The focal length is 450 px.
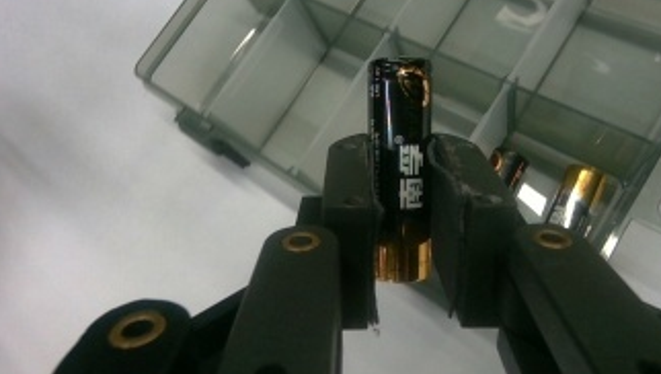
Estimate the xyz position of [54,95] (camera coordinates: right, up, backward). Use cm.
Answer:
(-16.6, 5.5, -28.1)

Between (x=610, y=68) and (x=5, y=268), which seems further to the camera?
(x=5, y=268)

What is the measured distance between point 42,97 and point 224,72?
0.133 meters

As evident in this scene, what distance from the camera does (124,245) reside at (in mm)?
229

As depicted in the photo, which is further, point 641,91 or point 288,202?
point 288,202

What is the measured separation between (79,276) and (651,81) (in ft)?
0.896

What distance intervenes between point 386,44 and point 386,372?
12.2 cm

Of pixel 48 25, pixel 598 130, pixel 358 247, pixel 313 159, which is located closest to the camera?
pixel 358 247

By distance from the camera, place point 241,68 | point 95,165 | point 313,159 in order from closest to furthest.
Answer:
1. point 313,159
2. point 241,68
3. point 95,165

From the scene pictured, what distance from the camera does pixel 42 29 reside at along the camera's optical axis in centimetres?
30.3

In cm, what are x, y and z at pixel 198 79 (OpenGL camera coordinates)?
(-6.2, 5.1, -21.7)

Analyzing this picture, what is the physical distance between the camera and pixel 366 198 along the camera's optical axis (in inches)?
2.89

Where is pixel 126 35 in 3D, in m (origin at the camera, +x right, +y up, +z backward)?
(-0.121, 0.090, -0.275)

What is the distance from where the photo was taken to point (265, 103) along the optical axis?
0.658 feet

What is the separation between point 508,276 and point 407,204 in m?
0.024

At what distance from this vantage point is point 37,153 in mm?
272

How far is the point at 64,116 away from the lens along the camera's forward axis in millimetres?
272

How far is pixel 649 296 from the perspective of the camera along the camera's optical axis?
0.143 metres

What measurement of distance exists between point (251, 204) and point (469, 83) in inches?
4.35

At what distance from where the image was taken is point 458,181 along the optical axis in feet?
0.256

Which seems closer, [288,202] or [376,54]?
[376,54]

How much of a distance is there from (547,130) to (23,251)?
0.267m

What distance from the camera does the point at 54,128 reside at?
0.272 metres
